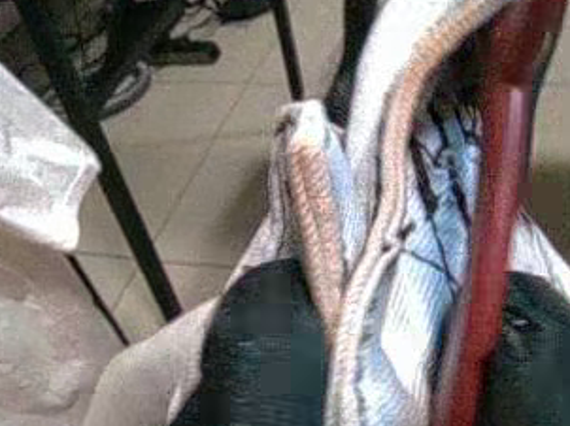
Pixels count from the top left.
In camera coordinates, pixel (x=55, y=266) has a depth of 74 centimetres.
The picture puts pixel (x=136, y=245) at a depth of 101 centimetres.
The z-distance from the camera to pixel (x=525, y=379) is 6 centimetres.
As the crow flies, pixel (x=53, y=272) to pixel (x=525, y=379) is 72 centimetres.
